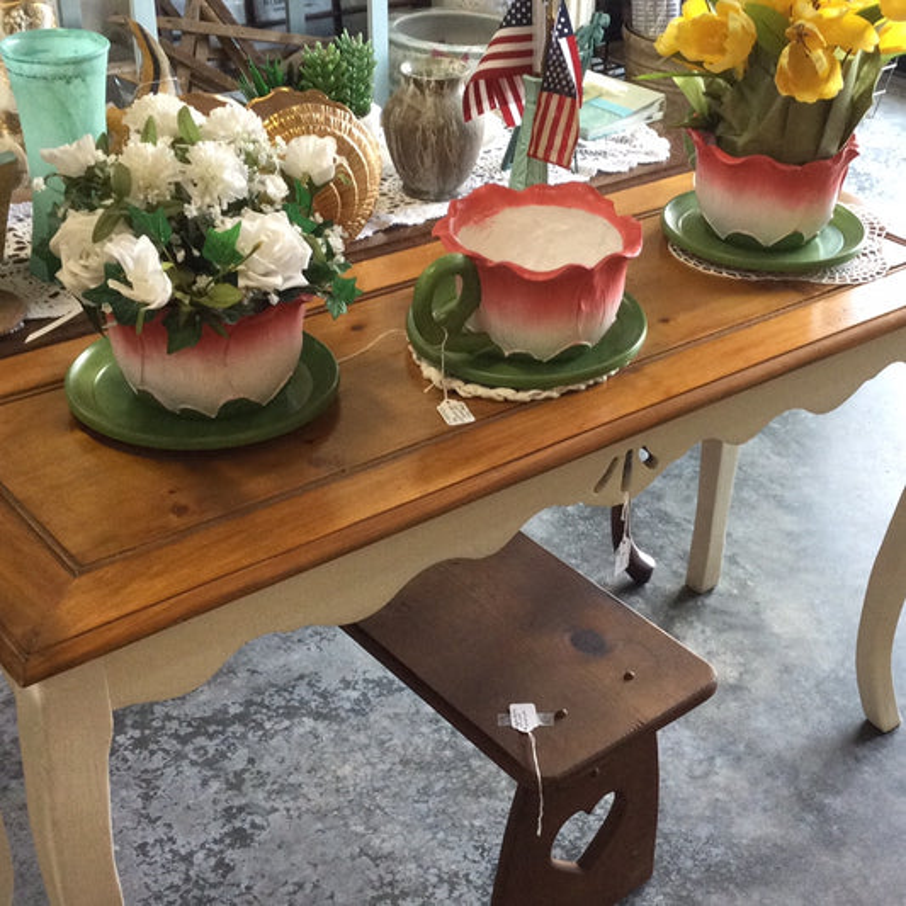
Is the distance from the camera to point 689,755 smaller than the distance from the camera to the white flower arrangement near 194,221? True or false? false
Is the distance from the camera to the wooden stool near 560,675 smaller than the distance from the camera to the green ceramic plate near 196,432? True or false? false
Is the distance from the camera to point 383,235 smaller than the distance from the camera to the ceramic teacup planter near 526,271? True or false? false
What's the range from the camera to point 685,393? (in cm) 198.6 centimeters
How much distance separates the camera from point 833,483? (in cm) 316.9 centimeters
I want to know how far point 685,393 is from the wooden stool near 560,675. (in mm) 383 millimeters
